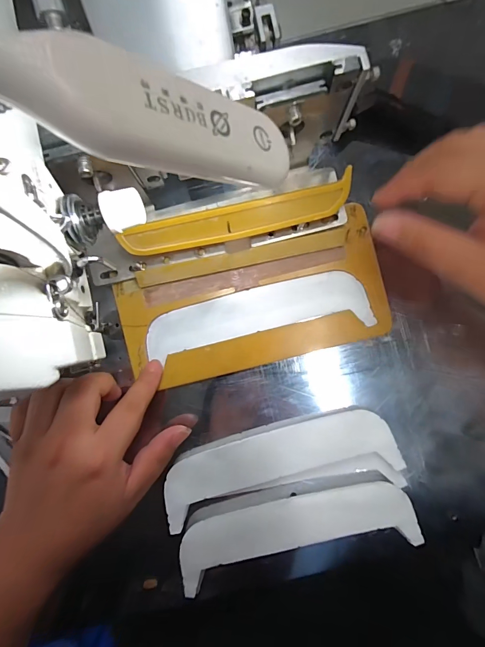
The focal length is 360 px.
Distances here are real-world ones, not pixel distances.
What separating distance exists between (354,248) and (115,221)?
0.21 meters

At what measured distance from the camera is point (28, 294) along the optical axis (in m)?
0.13

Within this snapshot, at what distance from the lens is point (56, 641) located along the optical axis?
51.9 centimetres

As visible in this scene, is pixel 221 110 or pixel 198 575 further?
pixel 198 575

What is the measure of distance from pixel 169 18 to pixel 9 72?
21.5 centimetres

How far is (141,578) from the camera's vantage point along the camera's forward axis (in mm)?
383

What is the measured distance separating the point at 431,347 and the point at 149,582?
37.7 centimetres

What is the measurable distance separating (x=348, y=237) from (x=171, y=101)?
23.4 cm

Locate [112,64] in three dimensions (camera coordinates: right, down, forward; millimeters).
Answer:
(-31, -62, 85)

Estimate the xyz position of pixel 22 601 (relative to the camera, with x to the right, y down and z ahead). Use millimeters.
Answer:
(-160, 201, 258)

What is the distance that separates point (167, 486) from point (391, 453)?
0.19 metres

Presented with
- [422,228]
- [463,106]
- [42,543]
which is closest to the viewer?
[422,228]

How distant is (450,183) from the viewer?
0.20 meters

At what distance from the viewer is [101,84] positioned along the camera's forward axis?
8.3cm

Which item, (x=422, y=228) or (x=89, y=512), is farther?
(x=89, y=512)

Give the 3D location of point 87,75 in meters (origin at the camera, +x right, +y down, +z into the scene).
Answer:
(-0.035, -0.056, 0.080)

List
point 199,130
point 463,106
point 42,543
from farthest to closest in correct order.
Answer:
point 463,106 → point 42,543 → point 199,130

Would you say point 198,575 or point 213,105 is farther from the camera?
point 198,575

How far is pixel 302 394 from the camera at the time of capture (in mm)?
307

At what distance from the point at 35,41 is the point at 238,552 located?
326mm

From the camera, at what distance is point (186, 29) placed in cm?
22.8

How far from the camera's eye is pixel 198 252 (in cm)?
30.0

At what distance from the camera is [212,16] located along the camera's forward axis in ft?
0.75
